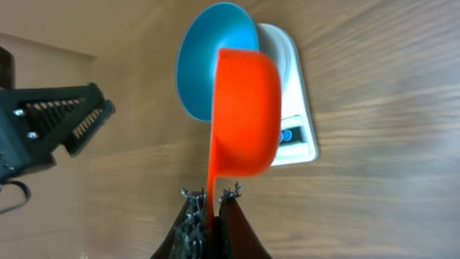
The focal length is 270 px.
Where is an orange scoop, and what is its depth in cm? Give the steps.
Location: (246, 105)
Edges: (210, 138), (277, 143)
Span in the image = sqrt((277 - 210)^2 + (143 - 138)^2) = 67 px
Physical span ≈ 2.4 cm
Depth = focal length * physical span / span in the image = 270 * 2.4 / 67 = 9.7 cm
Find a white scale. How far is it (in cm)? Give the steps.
Location: (298, 145)
Edges: (281, 29), (295, 162)
Span in the image = sqrt((295 - 281)^2 + (162 - 29)^2) = 134 px
Physical span ≈ 19.1 cm
Depth = focal length * physical span / span in the image = 270 * 19.1 / 134 = 38.5 cm
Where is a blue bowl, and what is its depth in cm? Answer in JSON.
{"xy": [222, 28], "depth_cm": 41.7}
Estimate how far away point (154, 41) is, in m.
0.705
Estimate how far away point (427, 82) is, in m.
0.283
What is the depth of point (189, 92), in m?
0.433
